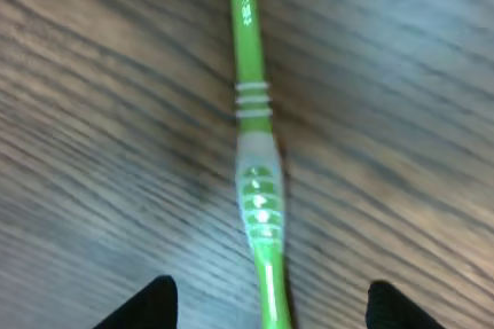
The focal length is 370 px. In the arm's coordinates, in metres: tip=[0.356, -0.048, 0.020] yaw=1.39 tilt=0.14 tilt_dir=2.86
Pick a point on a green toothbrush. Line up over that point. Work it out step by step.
Green toothbrush: pixel (253, 196)
Where the gripper would land: (269, 247)
Gap right in the picture ~ -0.004 m
Gap up in the picture ~ 0.018 m
Picture right, in the arm's axes = (cos(yaw), sin(yaw)) = (cos(1.39), sin(1.39)) = (0.180, 0.984)
Picture up, in the arm's axes = (-sin(yaw), cos(yaw)) = (-0.984, 0.180)
Move = gap right * picture right + gap up * picture up = -0.004 * (0.180, 0.984) + 0.018 * (-0.984, 0.180) = (-0.018, -0.001) m
Target = tip + move = (0.356, -0.048) + (-0.018, -0.001) = (0.338, -0.049) m
Length of the move = sqrt((-0.018)**2 + (-0.001)**2) = 0.018 m
Lined up to begin with (within 0.02 m)? 0.018 < 0.02, so yes
